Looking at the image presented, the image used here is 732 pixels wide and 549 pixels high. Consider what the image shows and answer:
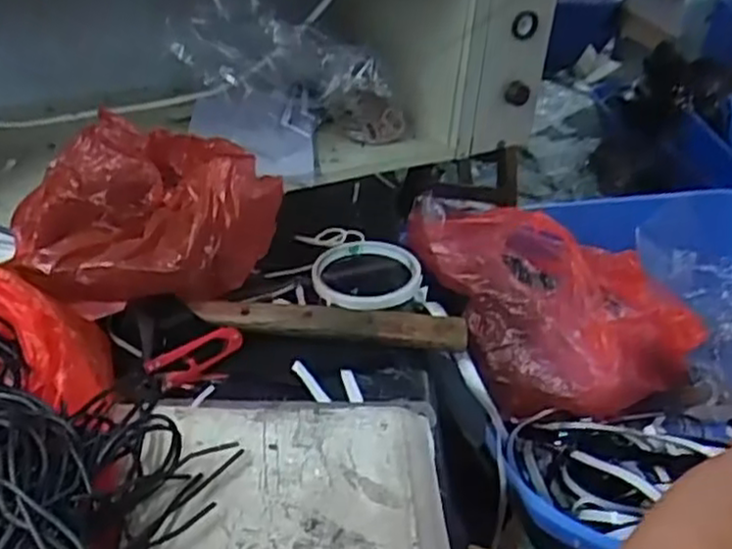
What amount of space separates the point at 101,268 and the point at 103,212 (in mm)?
130

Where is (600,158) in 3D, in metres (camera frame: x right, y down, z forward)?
(0.702, -0.348, 2.233)

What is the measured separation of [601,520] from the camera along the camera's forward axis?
1.964 ft

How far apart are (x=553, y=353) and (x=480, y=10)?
0.317 meters

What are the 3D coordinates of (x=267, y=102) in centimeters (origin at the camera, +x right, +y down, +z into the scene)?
(-9.6, -16.7, 72.3)

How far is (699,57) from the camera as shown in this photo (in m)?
2.302

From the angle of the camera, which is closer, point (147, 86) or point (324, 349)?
point (324, 349)

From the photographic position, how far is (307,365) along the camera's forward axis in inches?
19.45

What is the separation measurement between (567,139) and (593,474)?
1.953 meters

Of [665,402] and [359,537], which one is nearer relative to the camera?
[359,537]

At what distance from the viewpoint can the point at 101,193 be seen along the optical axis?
58.9 cm

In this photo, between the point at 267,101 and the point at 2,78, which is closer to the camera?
the point at 267,101

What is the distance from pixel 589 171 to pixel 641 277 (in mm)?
1516

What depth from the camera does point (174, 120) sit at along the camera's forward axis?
835 mm

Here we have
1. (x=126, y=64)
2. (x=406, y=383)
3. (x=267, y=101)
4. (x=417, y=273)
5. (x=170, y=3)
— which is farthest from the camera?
(x=126, y=64)

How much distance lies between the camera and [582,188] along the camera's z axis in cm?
212.8

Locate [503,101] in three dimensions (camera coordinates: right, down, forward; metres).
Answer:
(0.142, -0.179, 0.770)

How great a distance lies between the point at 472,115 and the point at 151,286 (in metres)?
0.405

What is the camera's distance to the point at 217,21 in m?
0.710

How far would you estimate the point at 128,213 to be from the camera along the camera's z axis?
0.593 m

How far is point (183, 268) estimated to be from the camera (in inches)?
18.99

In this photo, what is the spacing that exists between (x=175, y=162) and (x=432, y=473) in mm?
351

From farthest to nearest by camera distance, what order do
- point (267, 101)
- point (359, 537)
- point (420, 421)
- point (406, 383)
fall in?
point (267, 101)
point (406, 383)
point (420, 421)
point (359, 537)
